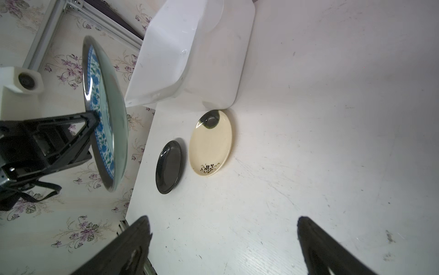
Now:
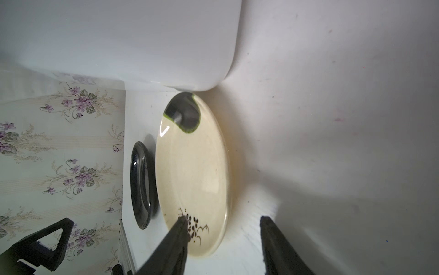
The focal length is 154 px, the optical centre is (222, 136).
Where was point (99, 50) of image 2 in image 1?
[207, 91]
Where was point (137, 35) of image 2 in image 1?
[214, 89]
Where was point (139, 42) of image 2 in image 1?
[214, 91]
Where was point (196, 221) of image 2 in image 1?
[212, 165]
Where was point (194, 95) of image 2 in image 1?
[219, 110]
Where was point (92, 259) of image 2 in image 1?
[87, 256]
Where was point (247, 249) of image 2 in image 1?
[236, 163]
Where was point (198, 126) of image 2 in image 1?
[216, 125]
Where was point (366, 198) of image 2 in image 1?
[265, 130]
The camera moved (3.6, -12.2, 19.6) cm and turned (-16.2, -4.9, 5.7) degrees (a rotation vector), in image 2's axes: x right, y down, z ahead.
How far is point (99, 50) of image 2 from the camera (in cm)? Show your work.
Same point in image 1: (207, 91)
Lens distortion: small, but non-square pixels can throw off triangulation
Estimated depth ≈ 6.5 cm
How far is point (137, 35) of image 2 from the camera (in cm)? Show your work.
Same point in image 1: (214, 89)
Lens distortion: small, but non-square pixels can throw off triangulation
Estimated depth ≈ 7.1 cm
